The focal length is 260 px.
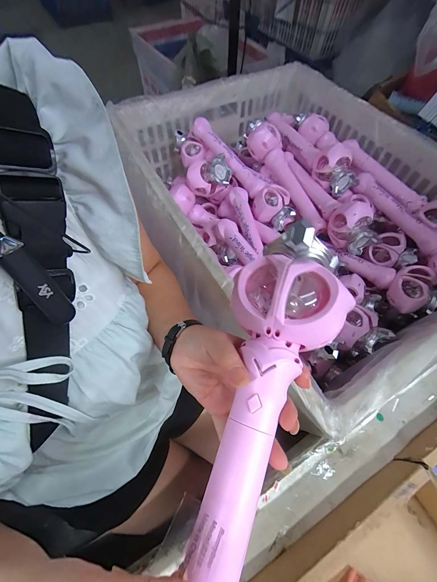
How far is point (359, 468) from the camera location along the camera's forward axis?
12.45 inches

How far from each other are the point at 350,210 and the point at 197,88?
1.596 ft

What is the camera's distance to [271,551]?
10.88 inches

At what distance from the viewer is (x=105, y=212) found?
7.40 inches

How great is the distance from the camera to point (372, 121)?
64.3 centimetres

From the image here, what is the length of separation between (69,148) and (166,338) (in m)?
0.182

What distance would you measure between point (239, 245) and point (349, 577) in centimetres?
49.6

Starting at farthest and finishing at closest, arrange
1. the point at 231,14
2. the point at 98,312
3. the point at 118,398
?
the point at 231,14 > the point at 118,398 > the point at 98,312

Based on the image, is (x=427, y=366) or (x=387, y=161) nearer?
(x=427, y=366)

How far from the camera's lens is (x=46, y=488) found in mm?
325

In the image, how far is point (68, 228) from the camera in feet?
0.631

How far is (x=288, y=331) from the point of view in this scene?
19.4cm

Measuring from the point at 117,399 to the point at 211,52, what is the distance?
54.45 inches

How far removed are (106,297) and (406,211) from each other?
69.7cm

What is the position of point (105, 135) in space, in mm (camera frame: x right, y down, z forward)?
(-75, -103, 170)

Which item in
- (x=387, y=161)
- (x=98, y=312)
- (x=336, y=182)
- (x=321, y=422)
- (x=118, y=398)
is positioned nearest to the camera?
(x=98, y=312)

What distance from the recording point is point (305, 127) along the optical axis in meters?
0.729

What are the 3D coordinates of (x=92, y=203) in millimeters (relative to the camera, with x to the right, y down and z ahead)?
(-91, -63, 185)

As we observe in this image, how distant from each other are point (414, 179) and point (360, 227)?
22.7cm

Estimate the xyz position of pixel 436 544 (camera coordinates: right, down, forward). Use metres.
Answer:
(0.241, 0.279, 0.282)

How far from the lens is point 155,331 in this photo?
311mm

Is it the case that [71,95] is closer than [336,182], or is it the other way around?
[71,95]

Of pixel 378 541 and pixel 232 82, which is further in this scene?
pixel 232 82
